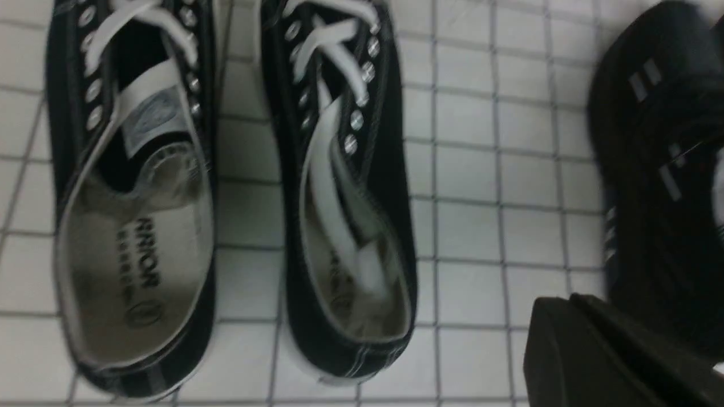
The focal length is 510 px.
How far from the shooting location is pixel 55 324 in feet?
0.85

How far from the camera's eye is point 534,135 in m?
0.37

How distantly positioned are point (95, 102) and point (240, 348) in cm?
14.1

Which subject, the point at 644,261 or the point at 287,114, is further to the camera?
the point at 644,261

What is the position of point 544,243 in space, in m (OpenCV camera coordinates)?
(0.123, 0.027, 0.347)

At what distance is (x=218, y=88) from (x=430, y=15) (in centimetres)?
16.5

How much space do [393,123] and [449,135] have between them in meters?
0.08

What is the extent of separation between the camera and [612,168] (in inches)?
14.28

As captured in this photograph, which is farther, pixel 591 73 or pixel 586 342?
pixel 591 73

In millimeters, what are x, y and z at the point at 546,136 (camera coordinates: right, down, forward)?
(134, -49, 376)

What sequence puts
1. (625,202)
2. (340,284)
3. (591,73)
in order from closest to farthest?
(340,284) → (625,202) → (591,73)

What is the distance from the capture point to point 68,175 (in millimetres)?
223

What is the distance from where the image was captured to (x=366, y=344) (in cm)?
21.6

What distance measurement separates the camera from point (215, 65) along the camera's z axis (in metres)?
0.32

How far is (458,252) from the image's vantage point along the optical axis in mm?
328

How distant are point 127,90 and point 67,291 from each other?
0.286 feet

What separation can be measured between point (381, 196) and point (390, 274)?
41 mm

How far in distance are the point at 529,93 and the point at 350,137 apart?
0.612ft

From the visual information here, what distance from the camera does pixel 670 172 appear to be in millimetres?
316

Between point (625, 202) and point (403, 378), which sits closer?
point (403, 378)

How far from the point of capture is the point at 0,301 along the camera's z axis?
255 millimetres

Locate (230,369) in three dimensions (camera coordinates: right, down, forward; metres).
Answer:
(-0.069, 0.087, 0.271)

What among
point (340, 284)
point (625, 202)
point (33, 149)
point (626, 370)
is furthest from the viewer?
point (625, 202)
